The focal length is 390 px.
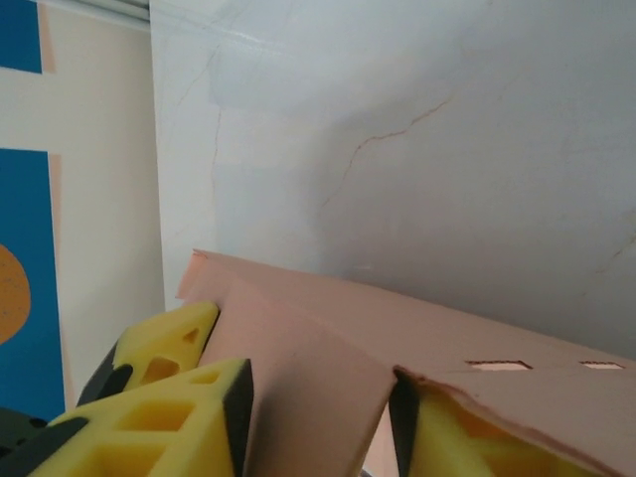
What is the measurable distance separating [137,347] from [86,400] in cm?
2.2

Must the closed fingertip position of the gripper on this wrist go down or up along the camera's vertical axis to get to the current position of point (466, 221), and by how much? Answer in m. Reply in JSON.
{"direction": "up", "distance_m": 0.043}

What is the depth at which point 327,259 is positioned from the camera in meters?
0.293

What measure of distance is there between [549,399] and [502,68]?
16.8 centimetres

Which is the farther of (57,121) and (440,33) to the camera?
(57,121)

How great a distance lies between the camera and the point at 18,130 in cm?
52.8

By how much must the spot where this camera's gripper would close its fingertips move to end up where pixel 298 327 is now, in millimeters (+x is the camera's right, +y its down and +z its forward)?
(-6, -10, 11)

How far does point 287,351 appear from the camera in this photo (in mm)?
103

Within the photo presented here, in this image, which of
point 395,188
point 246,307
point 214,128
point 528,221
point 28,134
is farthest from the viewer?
point 28,134

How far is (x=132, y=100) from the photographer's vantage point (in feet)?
2.038

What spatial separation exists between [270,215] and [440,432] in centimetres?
29.8

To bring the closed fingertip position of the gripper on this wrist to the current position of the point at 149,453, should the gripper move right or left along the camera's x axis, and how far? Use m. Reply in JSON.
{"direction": "left", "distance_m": 0.027}

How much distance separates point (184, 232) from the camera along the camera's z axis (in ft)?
1.654

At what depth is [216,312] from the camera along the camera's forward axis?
0.480 feet

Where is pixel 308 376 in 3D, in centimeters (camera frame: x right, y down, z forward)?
(-0.2, 3.2, 9.2)

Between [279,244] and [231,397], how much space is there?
0.267 metres

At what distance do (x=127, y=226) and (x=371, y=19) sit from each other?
20.07 inches

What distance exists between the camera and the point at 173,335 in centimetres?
13.4

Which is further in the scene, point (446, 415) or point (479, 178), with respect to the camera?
point (479, 178)

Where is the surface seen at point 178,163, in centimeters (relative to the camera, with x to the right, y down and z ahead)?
(-17.9, -9.8, 50.7)

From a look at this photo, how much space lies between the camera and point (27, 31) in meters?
0.537

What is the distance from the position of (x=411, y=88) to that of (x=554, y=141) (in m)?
0.087

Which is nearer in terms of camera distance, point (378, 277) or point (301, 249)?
point (378, 277)

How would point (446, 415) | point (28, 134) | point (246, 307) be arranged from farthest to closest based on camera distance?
1. point (28, 134)
2. point (246, 307)
3. point (446, 415)

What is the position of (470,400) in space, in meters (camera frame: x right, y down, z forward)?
(0.028, 0.029, 0.070)

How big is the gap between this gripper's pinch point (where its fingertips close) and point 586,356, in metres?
0.106

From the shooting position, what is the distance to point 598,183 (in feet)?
0.526
